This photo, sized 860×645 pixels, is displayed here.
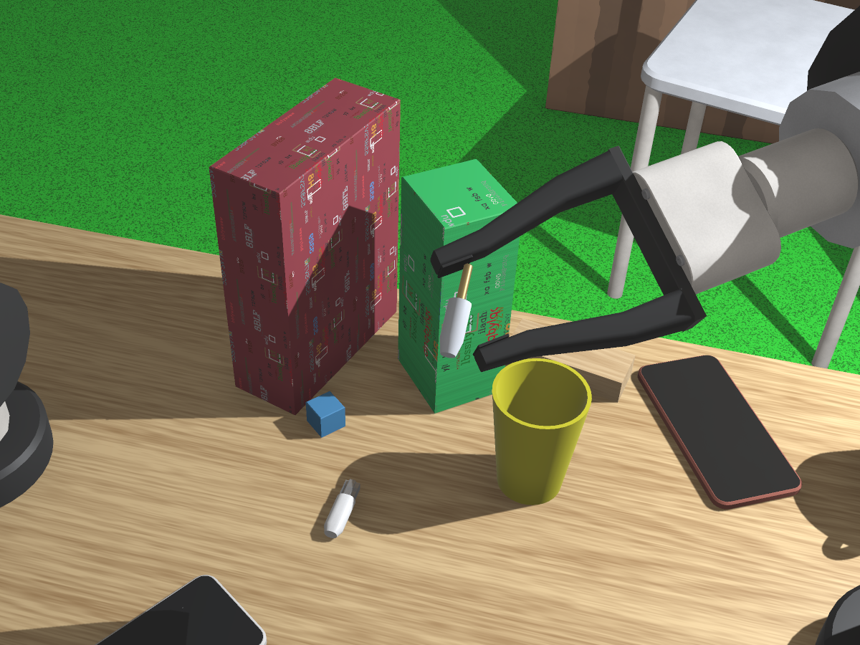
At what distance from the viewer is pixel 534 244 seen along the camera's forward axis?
209.2 cm

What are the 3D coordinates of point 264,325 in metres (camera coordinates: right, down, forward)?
(-0.129, 0.002, 0.835)

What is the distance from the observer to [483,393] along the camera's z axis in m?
0.905

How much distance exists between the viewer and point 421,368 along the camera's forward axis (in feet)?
2.926

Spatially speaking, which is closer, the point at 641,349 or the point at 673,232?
the point at 673,232

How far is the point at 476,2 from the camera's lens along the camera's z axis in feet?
9.515

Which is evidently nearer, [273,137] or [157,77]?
[273,137]

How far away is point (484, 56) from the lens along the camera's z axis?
266.7 centimetres

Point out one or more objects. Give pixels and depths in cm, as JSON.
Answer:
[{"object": "cup", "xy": [532, 446], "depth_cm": 76.8}, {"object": "box", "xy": [425, 297], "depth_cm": 83.7}]

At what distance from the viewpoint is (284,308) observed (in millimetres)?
809

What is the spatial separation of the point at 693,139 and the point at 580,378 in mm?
1468

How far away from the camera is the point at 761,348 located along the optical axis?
1.885 m

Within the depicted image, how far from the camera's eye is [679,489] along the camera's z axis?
2.757 feet

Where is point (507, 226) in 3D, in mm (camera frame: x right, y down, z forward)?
(34, -42, 468)

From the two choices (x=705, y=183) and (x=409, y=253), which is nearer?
(x=705, y=183)

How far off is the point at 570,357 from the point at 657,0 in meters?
1.557

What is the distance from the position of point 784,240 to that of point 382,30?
1196mm

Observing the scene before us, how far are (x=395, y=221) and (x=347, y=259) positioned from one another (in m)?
0.074
